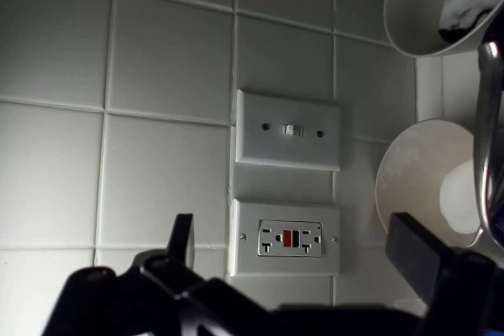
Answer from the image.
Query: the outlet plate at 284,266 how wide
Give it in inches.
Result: 2.6
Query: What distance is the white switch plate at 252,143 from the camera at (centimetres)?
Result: 33.6
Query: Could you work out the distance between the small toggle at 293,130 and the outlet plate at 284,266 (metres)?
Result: 0.131
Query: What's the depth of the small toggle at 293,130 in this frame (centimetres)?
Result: 35.2
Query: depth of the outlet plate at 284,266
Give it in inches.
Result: 13.3
